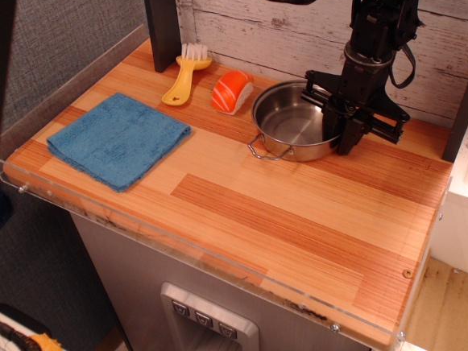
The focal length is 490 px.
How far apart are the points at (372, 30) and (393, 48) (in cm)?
2.3
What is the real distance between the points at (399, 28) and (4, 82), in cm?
29.6
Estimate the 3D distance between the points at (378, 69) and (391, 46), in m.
0.02
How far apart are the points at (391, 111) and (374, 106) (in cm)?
1.5
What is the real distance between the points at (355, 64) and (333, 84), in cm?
4.9
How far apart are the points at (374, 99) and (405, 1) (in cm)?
10.4
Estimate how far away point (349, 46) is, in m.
0.40
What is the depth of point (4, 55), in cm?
14.2
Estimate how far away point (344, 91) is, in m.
0.43
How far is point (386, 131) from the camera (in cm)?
43.5
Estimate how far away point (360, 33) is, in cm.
39.0
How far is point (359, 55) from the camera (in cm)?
40.0
